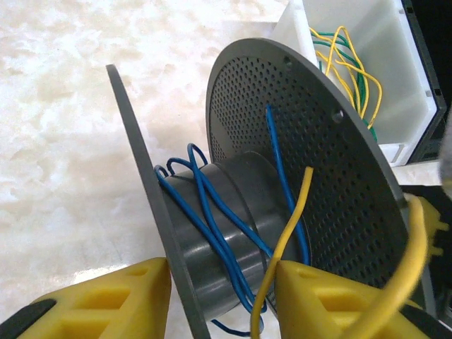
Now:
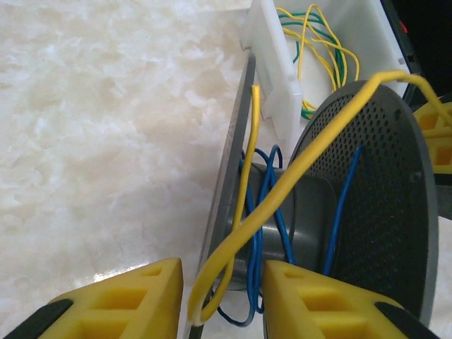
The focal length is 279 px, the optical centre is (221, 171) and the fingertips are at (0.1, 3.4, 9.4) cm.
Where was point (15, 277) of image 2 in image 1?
[1, 280]
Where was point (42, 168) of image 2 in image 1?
[45, 163]
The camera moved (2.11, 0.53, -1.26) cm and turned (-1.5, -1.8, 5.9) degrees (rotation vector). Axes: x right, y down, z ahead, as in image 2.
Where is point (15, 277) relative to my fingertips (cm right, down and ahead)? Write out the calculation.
In image 1: (1, 280)
Lens distortion: small
Corrected for the turn = (1, 280) rotated by (1.5, 1.8, -5.9) degrees = (29, 290)
Shift in x = 29 - 15 = 14 px
Pixels from centre = 29 - 221 = -192 px
Depth = (focal length * move right - pixels from centre * move ahead) / shift = (279 * 2.11 - (-192) * (-1.26)) / 14 = (588.69 - 241.92) / 14 = 346.77 / 14 = 24.8 cm
Right of the camera: about -18.6 cm
Down from the camera: about 9.6 cm
Offset = (right, down, depth) - fingertips = (-18.6, 9.6, 24.8) - (0.1, 3.4, 9.4) = (-18.7, 6.2, 15.4) cm
Between the fingers? no
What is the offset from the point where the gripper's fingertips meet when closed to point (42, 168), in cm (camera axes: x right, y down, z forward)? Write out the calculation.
In image 1: (45, 163)
Lens distortion: small
Corrected for the turn = (45, 163) rotated by (1.5, 1.8, -5.9) degrees = (57, 173)
Shift in x = 57 - 42 = 15 px
Pixels from centre = 57 - 221 = -164 px
Depth = (focal length * move right - pixels from centre * move ahead) / shift = (279 * 2.11 - (-164) * (-1.26)) / 15 = (588.69 - 206.64) / 15 = 382.05 / 15 = 25.5 cm
Right of the camera = (x - centre x) * depth / focal length = (42 - 221) * 25.5 / 279 = -16.4 cm
Down from the camera = (y - centre y) * depth / focal length = (168 - 171) * 25.5 / 279 = -0.3 cm
Offset = (right, down, depth) - fingertips = (-16.4, -0.3, 25.5) - (0.1, 3.4, 9.4) = (-16.5, -3.7, 16.1) cm
Between the fingers? no
